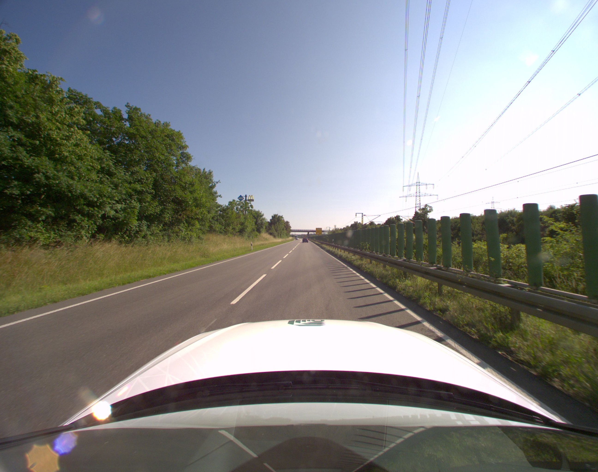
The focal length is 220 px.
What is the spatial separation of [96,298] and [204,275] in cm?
381

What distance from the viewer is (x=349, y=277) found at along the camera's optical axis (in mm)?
8329

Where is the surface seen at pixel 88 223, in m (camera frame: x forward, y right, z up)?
(11.39, -10.94, 0.54)

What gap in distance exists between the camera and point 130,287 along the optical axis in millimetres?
7408

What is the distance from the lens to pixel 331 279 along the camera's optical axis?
8107 millimetres

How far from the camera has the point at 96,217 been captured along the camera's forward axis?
11.4 meters

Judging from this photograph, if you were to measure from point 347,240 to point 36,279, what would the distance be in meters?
16.2

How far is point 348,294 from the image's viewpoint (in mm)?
5955

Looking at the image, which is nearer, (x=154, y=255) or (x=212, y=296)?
(x=212, y=296)

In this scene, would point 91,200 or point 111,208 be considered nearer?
point 91,200

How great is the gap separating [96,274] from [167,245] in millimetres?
7796

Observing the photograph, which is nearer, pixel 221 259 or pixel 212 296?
pixel 212 296

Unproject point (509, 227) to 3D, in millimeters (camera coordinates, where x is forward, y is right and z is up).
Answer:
(38345, 35394, 1229)

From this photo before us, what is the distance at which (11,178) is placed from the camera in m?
8.56

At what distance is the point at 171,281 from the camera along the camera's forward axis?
8573mm

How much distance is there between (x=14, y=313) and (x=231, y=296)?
4.43 metres

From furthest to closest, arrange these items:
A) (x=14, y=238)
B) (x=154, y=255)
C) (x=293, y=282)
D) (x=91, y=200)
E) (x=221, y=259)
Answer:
(x=221, y=259)
(x=154, y=255)
(x=91, y=200)
(x=14, y=238)
(x=293, y=282)

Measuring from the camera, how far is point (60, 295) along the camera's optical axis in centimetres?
587

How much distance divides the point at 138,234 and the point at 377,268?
597 inches

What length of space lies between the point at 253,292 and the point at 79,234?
1021 cm

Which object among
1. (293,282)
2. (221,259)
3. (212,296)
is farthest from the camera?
(221,259)

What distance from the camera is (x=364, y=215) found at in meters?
49.6

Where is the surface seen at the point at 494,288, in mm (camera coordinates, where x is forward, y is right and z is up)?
(3490, 2983, -828)
